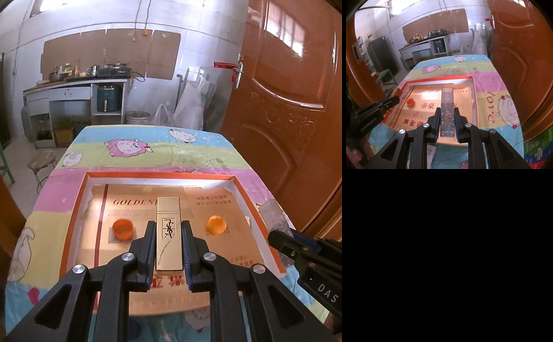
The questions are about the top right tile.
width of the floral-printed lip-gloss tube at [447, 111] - 2cm
